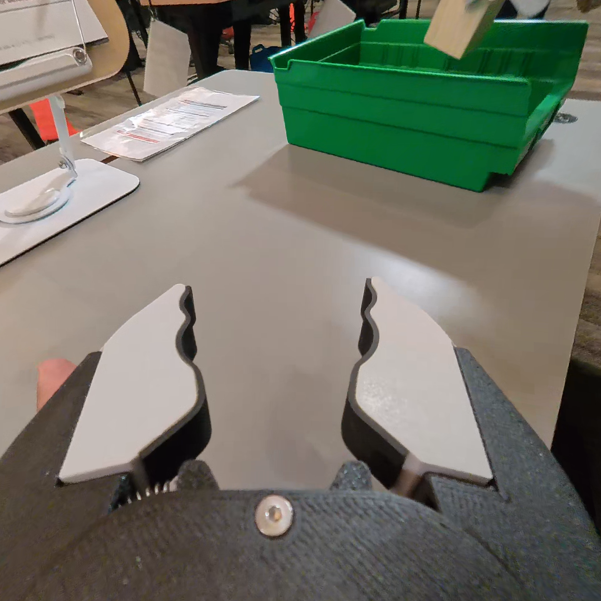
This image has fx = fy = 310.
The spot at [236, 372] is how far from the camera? It's roughly 214 mm from the lens.
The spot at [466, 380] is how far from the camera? It's roughly 81 mm from the lens.
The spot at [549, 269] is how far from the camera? It's roughly 265 mm from the lens.
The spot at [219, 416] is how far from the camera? It's roughly 194 mm from the lens.
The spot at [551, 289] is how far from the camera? It's roughly 252 mm from the lens.
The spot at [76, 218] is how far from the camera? It's roughly 349 mm from the lens.
